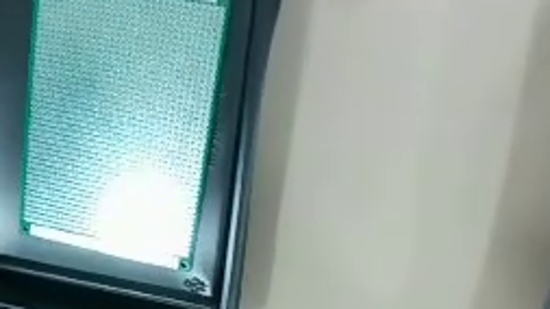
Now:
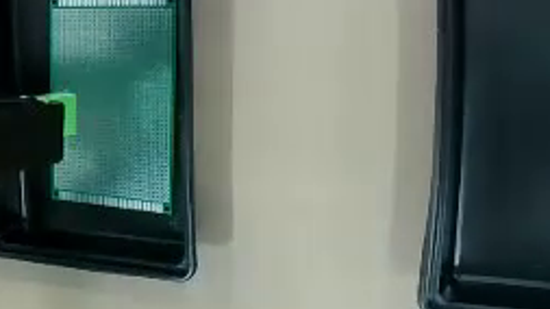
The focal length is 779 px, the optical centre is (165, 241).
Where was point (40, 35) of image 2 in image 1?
[18, 13]
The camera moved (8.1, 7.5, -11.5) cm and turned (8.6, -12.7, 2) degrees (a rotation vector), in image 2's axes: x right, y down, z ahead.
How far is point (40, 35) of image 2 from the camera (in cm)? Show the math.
In image 1: (18, 13)
Lens distortion: too large to triangulate
Depth by eye ≈ 44.0 cm
